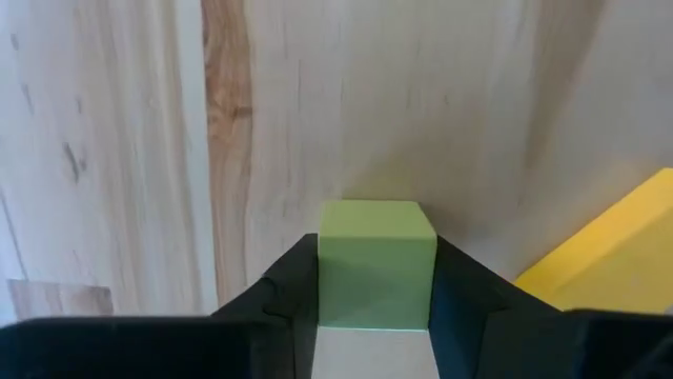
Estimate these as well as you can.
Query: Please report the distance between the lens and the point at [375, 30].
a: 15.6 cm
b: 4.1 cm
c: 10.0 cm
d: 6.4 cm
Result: c
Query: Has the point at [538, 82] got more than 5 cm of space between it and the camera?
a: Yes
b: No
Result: a
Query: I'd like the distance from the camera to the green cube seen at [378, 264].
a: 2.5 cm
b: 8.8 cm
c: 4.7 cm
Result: b
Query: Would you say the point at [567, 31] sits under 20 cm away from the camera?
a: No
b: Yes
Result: b
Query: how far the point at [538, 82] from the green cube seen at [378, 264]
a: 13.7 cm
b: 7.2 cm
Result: b
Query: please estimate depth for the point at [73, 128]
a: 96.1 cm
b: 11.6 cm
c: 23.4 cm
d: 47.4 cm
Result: b
